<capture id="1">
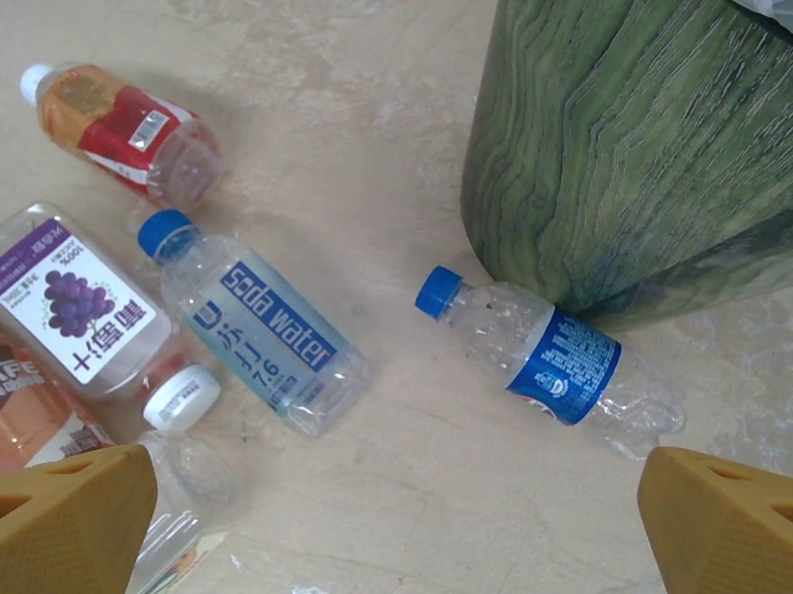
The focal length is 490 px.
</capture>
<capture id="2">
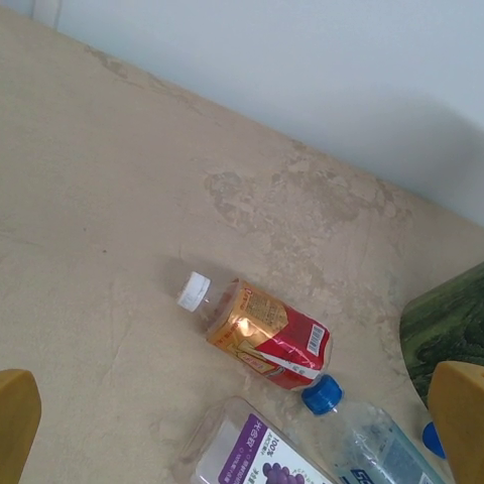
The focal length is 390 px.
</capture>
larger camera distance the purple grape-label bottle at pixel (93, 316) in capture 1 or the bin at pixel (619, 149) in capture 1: purple grape-label bottle
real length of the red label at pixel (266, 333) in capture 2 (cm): 10.0
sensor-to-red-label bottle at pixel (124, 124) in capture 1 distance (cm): 28.2
